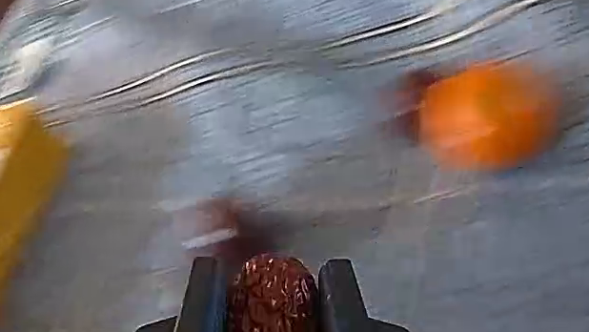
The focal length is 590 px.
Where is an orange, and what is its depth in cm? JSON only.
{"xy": [487, 116], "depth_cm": 17.3}
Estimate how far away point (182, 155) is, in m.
0.292
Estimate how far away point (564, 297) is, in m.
0.148
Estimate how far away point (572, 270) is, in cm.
15.1
